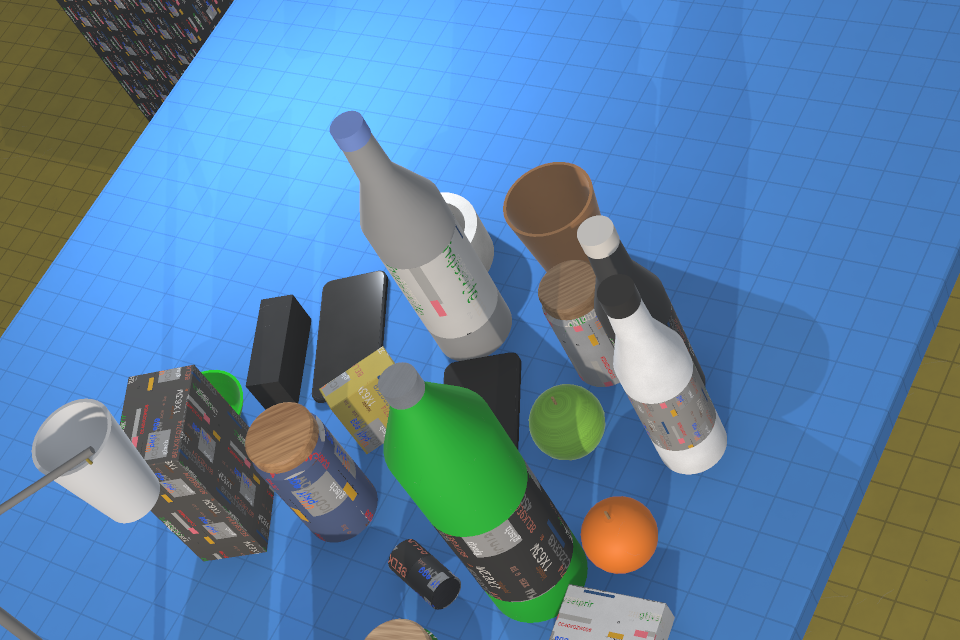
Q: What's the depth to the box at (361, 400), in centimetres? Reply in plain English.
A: It's roughly 153 centimetres from the lens.
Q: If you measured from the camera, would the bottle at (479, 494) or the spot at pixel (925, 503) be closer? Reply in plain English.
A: I'd say the bottle at (479, 494).
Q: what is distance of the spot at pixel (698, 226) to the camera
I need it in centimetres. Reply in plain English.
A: Approximately 159 centimetres.
